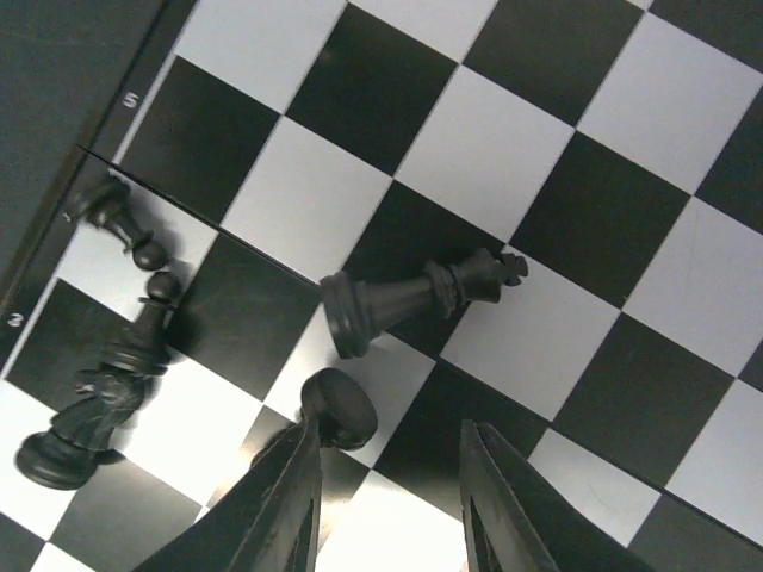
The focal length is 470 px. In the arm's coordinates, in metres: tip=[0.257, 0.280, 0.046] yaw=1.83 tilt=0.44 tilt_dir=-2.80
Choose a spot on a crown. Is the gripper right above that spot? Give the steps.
Crown: pixel (413, 298)
Where the gripper would land: (392, 421)
Gap right in the image ≈ 0.005 m
Gap up in the image ≈ 0.031 m
Image right, in the arm's axes = (cos(yaw), sin(yaw)) = (cos(1.83), sin(1.83)) = (-0.256, 0.967)
Image up, in the arm's axes = (-sin(yaw), cos(yaw)) = (-0.967, -0.256)
Move = gap right * image right + gap up * image up = 0.005 * (-0.256, 0.967) + 0.031 * (-0.967, -0.256) = (-0.031, -0.003) m
Target = tip + move = (0.257, 0.280) + (-0.031, -0.003) = (0.226, 0.277) m
Length of the move = sqrt((-0.031)^2 + (-0.003)^2) = 0.031 m
Lined up (within 0.02 m)? 0.031 >= 0.02, so no
